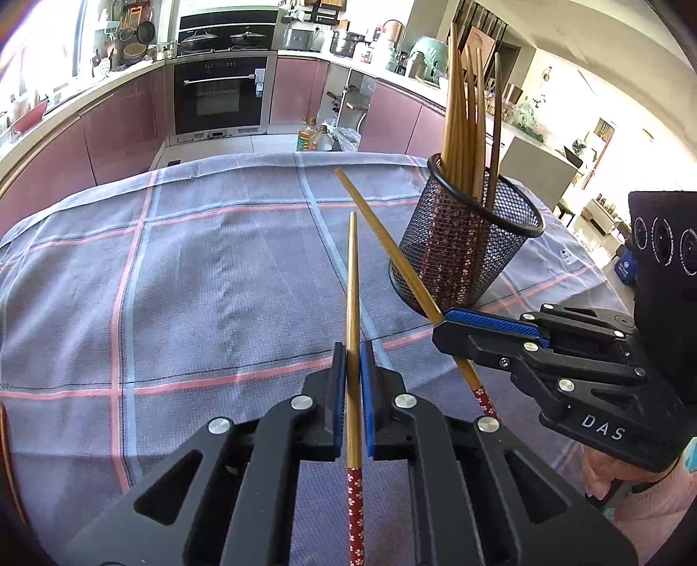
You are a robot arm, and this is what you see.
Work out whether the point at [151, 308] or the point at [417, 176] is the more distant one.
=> the point at [417, 176]
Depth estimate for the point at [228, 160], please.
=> 25.4 cm
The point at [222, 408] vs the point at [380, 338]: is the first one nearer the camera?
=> yep
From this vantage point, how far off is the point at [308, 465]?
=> 11.3 cm
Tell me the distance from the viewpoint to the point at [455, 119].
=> 15.2 cm
